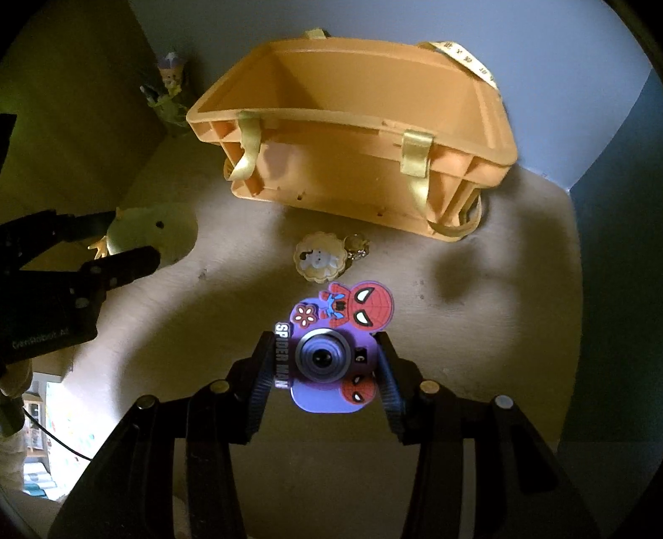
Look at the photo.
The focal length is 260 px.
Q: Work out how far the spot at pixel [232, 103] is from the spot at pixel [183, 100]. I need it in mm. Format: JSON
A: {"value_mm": 224}
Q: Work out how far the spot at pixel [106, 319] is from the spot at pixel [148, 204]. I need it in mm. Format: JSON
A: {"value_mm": 194}
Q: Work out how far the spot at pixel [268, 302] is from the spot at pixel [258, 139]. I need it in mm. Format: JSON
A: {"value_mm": 162}
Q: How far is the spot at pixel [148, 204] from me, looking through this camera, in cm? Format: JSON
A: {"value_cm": 33.3}
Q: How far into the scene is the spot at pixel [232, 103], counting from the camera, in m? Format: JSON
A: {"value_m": 0.224}
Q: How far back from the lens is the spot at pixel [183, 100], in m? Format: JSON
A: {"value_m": 0.331}
